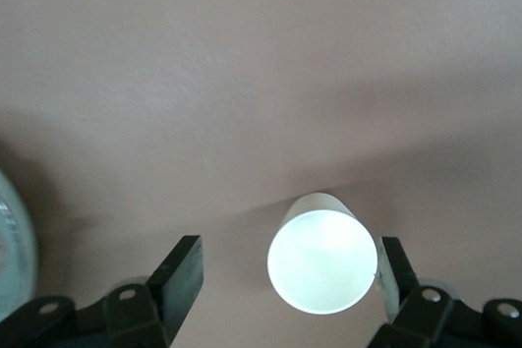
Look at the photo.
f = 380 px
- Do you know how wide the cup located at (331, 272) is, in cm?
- 7.7cm.
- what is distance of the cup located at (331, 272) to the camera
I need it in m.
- 0.270m.
